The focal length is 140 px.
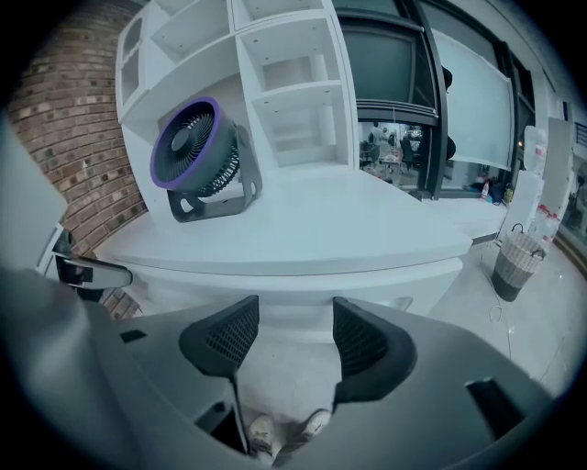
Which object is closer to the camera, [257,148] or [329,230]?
[329,230]

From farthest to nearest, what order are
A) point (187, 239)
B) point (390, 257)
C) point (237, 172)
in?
point (237, 172)
point (187, 239)
point (390, 257)

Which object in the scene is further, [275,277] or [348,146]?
[348,146]

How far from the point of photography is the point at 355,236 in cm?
11.0

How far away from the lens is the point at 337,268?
95 millimetres

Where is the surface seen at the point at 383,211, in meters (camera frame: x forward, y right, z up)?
(0.138, 0.098, 0.021)

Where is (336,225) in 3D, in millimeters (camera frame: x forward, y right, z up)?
(129, 39, 5)

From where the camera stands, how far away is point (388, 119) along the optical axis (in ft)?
2.265

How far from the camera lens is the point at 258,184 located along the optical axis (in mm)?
233

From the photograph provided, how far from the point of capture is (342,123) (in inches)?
13.50

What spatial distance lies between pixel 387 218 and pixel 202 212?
0.285 meters

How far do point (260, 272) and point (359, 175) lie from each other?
304 millimetres

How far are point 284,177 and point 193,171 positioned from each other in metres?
0.266

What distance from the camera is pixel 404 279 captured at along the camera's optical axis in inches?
3.31

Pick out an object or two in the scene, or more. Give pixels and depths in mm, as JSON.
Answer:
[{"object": "drawer", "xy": [299, 289], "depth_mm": 107}]

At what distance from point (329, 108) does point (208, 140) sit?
608 millimetres

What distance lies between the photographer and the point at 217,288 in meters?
0.118

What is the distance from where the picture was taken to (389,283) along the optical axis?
0.086 meters
